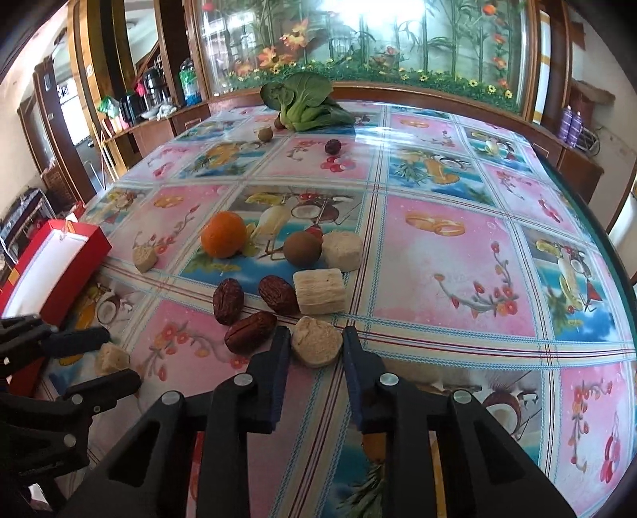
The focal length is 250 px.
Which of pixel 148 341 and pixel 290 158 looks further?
pixel 290 158

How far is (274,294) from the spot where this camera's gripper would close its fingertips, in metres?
0.033

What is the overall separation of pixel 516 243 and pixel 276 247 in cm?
20.4

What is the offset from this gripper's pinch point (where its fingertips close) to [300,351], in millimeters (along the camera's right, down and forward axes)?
(-8, 3, -16)

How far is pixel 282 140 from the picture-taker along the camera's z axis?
0.321m

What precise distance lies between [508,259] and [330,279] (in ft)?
0.486

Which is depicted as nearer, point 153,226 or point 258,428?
point 258,428

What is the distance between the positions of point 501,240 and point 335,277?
155 millimetres

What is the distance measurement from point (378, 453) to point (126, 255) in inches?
10.07

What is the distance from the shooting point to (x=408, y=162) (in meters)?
0.253

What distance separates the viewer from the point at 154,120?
3.232ft

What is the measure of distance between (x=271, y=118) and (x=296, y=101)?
0.425ft

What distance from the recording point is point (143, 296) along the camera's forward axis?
0.153 meters

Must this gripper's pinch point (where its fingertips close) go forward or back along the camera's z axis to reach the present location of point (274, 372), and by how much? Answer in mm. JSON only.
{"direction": "back", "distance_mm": 44}

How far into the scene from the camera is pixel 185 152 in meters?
0.348

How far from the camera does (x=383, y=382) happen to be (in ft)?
0.242

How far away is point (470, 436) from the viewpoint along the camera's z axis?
46 mm

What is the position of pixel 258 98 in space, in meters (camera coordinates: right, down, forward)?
(-0.288, -0.861, 0.995)

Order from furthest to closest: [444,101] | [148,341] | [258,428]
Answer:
[444,101], [148,341], [258,428]

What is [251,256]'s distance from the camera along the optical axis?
17.1cm

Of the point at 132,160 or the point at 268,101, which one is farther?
the point at 132,160

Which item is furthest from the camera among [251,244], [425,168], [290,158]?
[290,158]

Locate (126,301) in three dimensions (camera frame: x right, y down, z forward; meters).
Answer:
(-0.150, 0.025, 0.151)

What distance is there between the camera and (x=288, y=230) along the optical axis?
0.185 meters

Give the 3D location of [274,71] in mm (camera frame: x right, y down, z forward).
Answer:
(-204, -990, 920)

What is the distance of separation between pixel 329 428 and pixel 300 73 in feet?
1.391

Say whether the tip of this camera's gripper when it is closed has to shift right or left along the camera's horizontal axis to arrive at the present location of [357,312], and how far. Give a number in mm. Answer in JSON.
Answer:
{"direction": "right", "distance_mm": 23}
